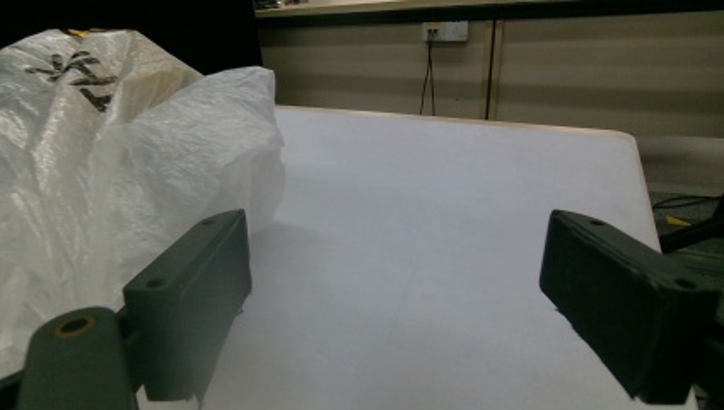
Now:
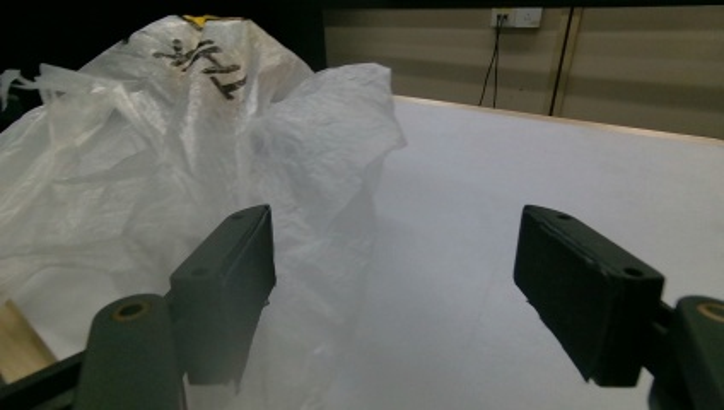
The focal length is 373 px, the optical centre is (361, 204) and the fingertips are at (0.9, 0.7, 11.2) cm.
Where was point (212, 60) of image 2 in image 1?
[85, 72]
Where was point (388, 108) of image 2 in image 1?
[262, 108]
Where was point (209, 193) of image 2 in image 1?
[62, 211]
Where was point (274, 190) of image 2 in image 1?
[135, 202]
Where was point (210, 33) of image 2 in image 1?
[87, 44]
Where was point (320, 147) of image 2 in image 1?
[179, 151]
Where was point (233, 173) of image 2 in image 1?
[88, 187]
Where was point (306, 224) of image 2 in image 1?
[167, 235]
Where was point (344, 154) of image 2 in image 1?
[204, 156]
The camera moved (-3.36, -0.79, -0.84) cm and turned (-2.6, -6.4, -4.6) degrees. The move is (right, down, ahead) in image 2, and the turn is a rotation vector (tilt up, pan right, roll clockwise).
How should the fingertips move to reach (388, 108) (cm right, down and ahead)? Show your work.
Same point in image 1: (262, 108)
Lens distortion: small
Corrected for the turn = (262, 108) rotated by (2.6, 6.4, 4.6) degrees = (313, 86)
Shift in x = 313 - 388 = -75 px
Pixels from centre = 313 - 361 = -48 px
Depth = (focal length * move right - pixels from centre * move ahead) / shift = (373 * (-3.36) - (-48) * (-0.84)) / (-75) = (-1253.28 - 40.32) / (-75) = -1293.6 / (-75) = 17.2 cm
Right of the camera = (x - centre x) * depth / focal length = (388 - 361) * 17.2 / 373 = 1.2 cm
Down from the camera = (y - centre y) * depth / focal length = (108 - 204) * 17.2 / 373 = -4.4 cm
Offset = (right, down, depth) - fingertips = (1.2, -4.4, 17.2) - (0.9, 0.7, 11.2) = (0.3, -5.1, 6.0) cm
Would the fingertips close on that exact spot? no
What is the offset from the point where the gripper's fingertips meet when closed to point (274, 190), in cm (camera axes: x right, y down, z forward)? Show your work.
Same point in image 1: (135, 202)
Lens distortion: small
Corrected for the turn = (135, 202) rotated by (2.6, 6.4, 4.6) degrees = (190, 170)
Shift in x = 190 - 274 = -84 px
Pixels from centre = 190 - 361 = -171 px
Depth = (focal length * move right - pixels from centre * move ahead) / shift = (373 * (-3.36) - (-171) * (-0.84)) / (-84) = (-1253.28 - 143.64) / (-84) = -1396.92 / (-84) = 16.6 cm
Right of the camera = (x - centre x) * depth / focal length = (274 - 361) * 16.6 / 373 = -3.9 cm
Down from the camera = (y - centre y) * depth / focal length = (190 - 204) * 16.6 / 373 = -0.6 cm
Offset = (right, down, depth) - fingertips = (-3.9, -0.6, 16.6) - (0.9, 0.7, 11.2) = (-4.8, -1.3, 5.4) cm
Would the fingertips close on that exact spot? no
